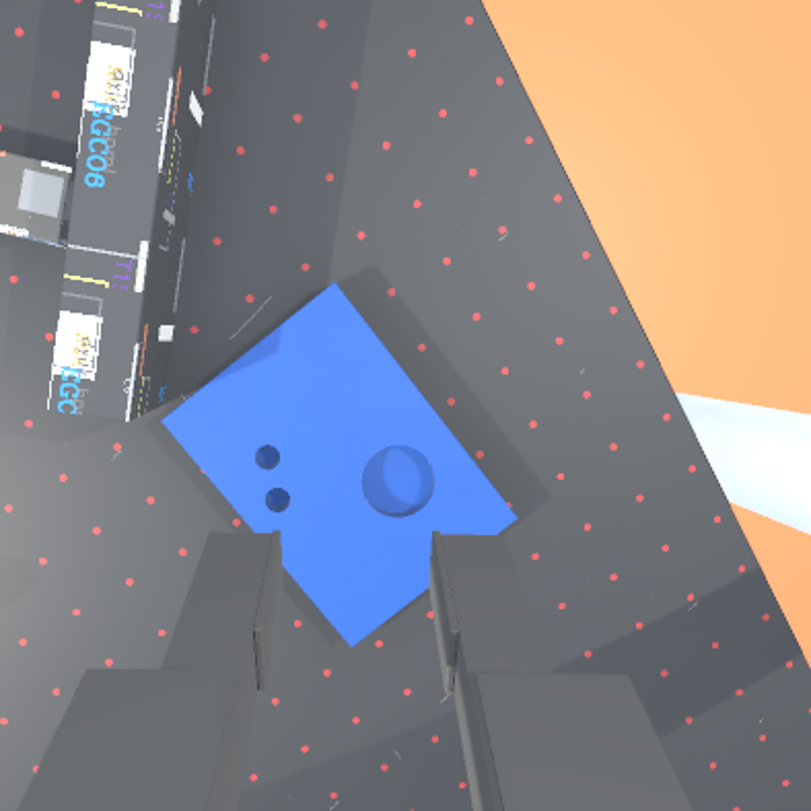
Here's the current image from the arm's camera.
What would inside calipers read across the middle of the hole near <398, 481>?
4cm
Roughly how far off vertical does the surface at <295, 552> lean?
90 degrees
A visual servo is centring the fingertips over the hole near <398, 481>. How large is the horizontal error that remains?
5cm
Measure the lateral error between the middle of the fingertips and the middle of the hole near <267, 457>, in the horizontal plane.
4cm
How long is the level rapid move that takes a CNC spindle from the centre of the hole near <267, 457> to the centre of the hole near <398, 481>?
8cm
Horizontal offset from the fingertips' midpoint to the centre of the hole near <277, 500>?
6cm
